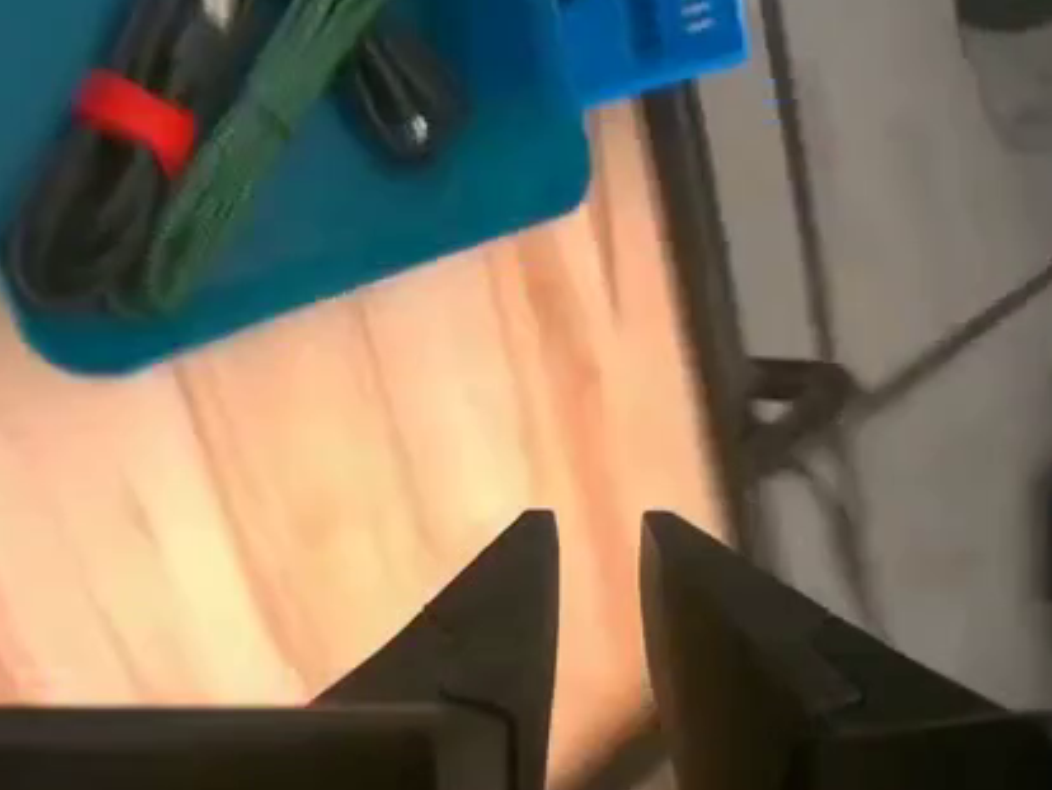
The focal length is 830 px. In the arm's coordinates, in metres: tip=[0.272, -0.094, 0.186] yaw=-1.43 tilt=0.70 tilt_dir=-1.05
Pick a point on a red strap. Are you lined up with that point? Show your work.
Red strap: pixel (125, 113)
Spot straight below the gripper: (171, 402)
Gap right in the image ≈ -0.015 m
Gap up in the image ≈ 0.085 m
Image right, in the arm's axes = (cos(yaw), sin(yaw)) = (cos(-1.43), sin(-1.43)) = (0.140, -0.990)
Image up, in the arm's axes = (-sin(yaw), cos(yaw)) = (0.990, 0.140)
Move = gap right × image right + gap up × image up = -0.015 × (0.140, -0.990) + 0.085 × (0.990, 0.140) = (0.082, 0.027) m
Goal = tip + move = (0.272, -0.094) + (0.082, 0.027) = (0.354, -0.067) m
Distance to move = √(0.082² + 0.027²) = 0.086 m
Lined up (within 0.02 m)? 0.086 ≥ 0.02, so no
